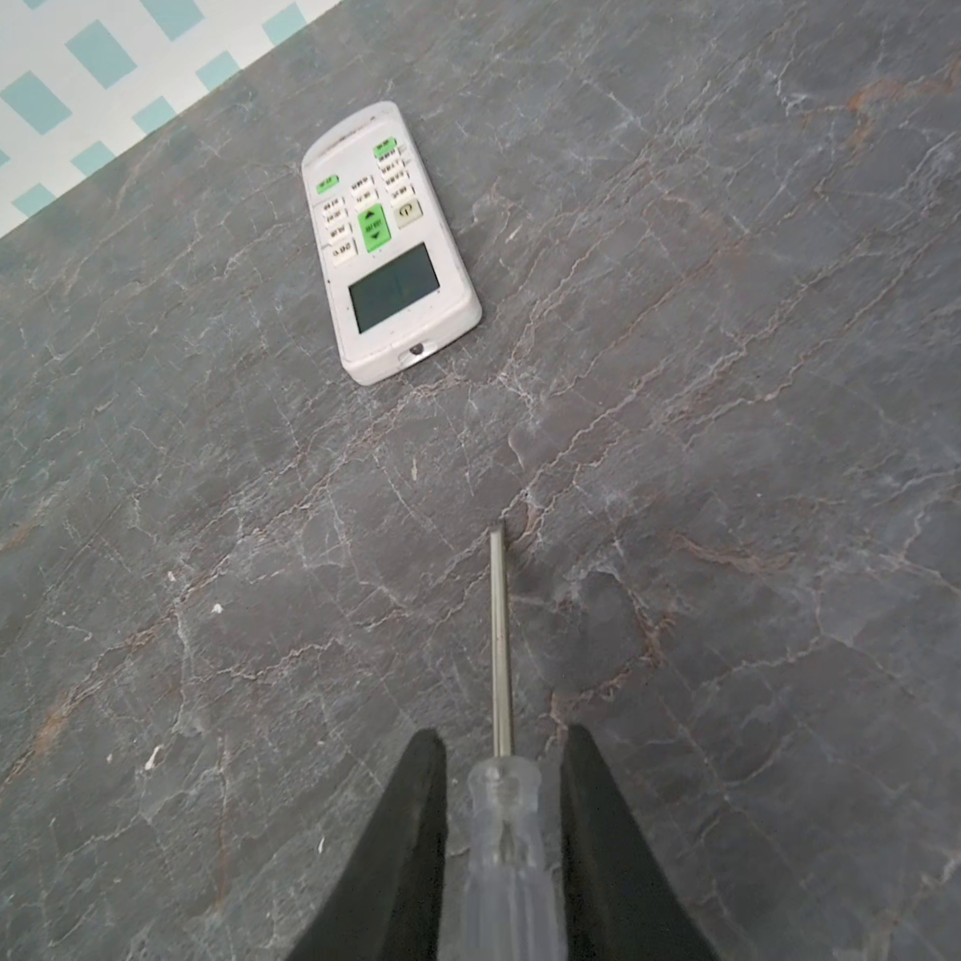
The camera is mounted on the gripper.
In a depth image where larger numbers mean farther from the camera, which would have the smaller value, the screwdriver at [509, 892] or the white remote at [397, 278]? the screwdriver
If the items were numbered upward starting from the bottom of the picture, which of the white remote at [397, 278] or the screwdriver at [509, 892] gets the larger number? the white remote
